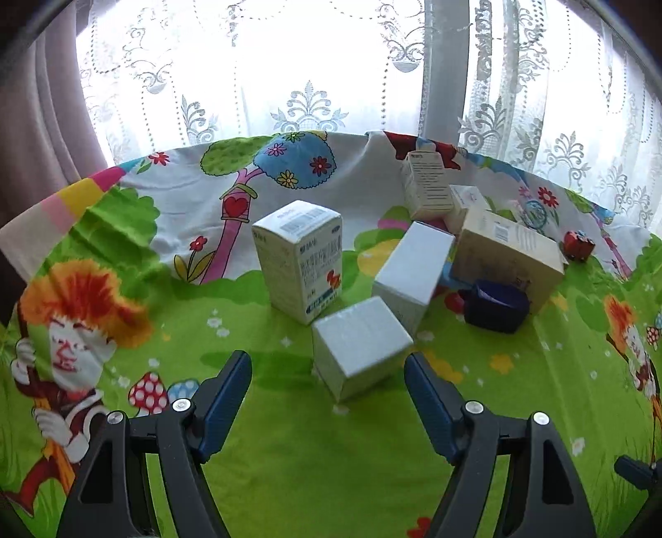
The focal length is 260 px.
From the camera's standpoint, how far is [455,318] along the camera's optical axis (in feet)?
0.577

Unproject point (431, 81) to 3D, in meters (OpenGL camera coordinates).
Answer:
(0.158, 0.307, -0.268)

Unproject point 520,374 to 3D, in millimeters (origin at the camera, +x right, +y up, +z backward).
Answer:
(140, -64, -137)

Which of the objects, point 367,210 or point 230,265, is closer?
point 230,265

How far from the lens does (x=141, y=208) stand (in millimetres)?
208

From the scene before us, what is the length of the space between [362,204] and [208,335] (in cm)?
20.6

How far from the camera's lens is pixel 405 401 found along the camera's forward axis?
0.136m

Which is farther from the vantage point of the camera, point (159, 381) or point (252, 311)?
point (252, 311)

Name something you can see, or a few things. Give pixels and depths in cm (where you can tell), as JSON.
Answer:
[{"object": "long white box", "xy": [410, 273], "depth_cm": 15.2}, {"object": "lace curtain", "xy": [310, 83]}, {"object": "dark blue open box", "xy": [495, 306], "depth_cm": 15.4}, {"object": "big beige box", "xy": [509, 253], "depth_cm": 15.7}, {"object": "small silver-white box", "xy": [360, 348], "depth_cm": 11.5}, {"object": "tall printed box", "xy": [428, 186], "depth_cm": 23.1}]

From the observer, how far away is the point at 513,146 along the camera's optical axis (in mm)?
272

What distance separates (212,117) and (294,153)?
6.80 inches

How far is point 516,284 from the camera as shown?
16.6cm

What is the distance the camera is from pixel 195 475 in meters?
0.043

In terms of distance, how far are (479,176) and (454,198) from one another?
99mm

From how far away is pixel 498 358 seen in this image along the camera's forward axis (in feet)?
0.489

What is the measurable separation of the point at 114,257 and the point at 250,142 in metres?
0.211

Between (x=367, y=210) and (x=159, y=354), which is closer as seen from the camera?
(x=159, y=354)

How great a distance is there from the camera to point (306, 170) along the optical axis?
0.872 ft
